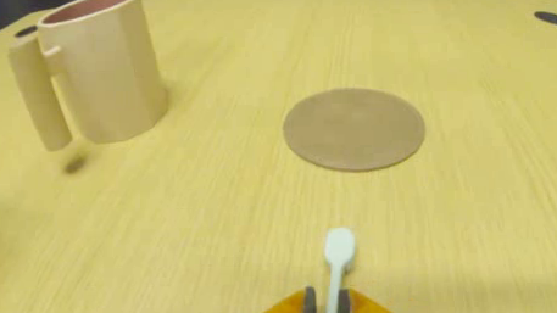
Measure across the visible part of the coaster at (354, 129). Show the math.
True span ≈ 10.0 cm
Edge pixels: (283, 130), (424, 130)
Span in the image = 424 − 283 = 141 px
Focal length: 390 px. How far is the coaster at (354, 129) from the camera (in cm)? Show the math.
Distance = focal length × true span ÷ span in the image = 390 × 10.0 ÷ 141 = 27.7 cm
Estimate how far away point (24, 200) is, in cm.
21.1
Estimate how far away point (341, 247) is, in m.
0.18
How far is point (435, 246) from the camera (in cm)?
18.9
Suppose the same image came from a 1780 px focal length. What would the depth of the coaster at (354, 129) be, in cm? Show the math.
Distance = focal length × true span ÷ span in the image = 1780 × 10.0 ÷ 141 = 126.2 cm
